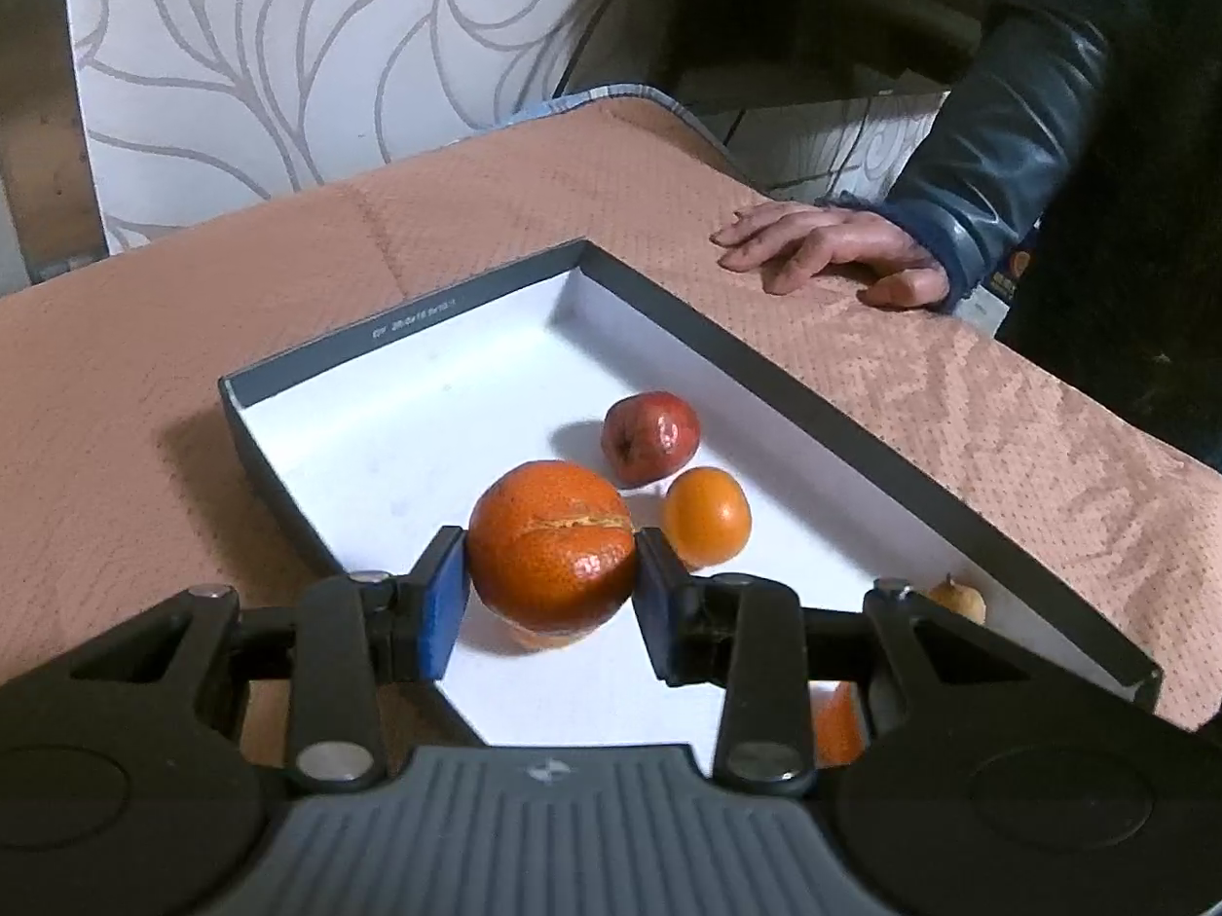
| object width the orange fruit near x=550, y=535 | 3.4 cm |
| farther target (the orange fruit near x=550, y=535, the white tray near x=371, y=434) | The white tray |
